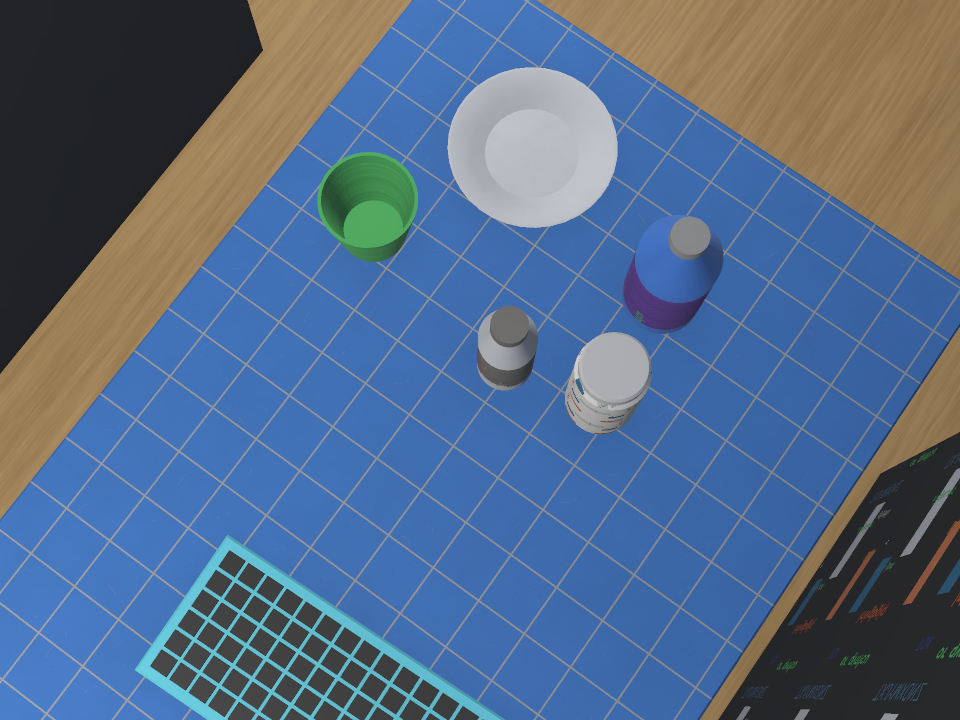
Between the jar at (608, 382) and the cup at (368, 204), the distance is 30 centimeters.
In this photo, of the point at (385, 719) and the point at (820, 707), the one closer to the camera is the point at (385, 719).
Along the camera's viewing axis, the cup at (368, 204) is 128 centimeters out.
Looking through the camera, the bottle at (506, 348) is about 113 centimeters away.
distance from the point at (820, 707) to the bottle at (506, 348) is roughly 51 centimeters
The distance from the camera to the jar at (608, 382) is 111 centimeters.
